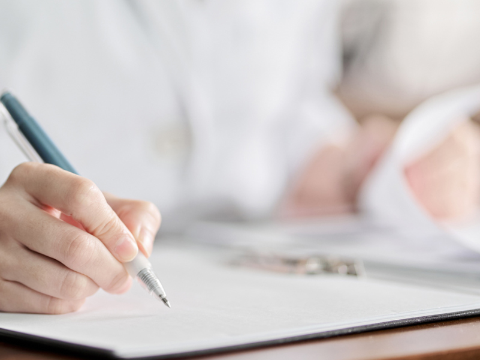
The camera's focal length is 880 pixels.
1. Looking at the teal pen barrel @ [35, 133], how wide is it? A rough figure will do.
A gripper closing on the teal pen barrel @ [35, 133] needs an opening of about 1 centimeter.
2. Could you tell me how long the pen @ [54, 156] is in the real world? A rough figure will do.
The span of the pen @ [54, 156] along its longest direction is 14 centimeters.
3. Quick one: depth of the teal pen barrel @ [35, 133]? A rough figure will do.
The z-distance from the camera to the teal pen barrel @ [35, 133] is 44 centimeters.
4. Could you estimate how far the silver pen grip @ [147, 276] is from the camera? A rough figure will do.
Measured from the camera, the silver pen grip @ [147, 276] is 40 centimeters away.
